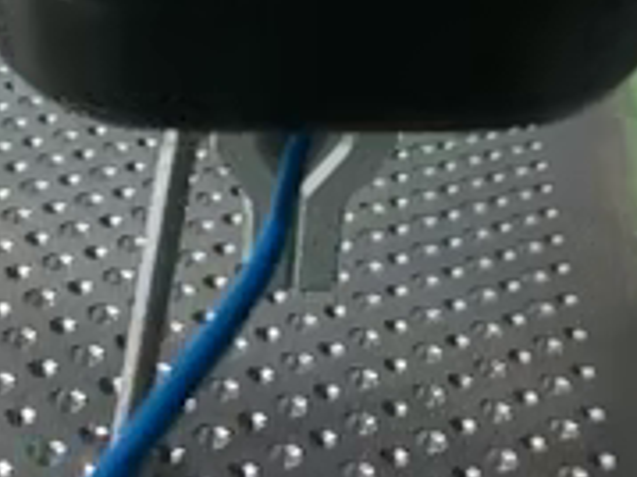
Taking depth into account, point (364,357) and point (5,240) are 12.0 centimetres apart.
As the crow flies, point (546,357) to point (386,293) is 5.4 centimetres.
From the lens, point (364,357) is about 33.4 centimetres away.
The estimated depth of point (546,357) from the camera is 35.7 centimetres.
Of point (122,194) and point (414,418), the one sitting further away is point (122,194).
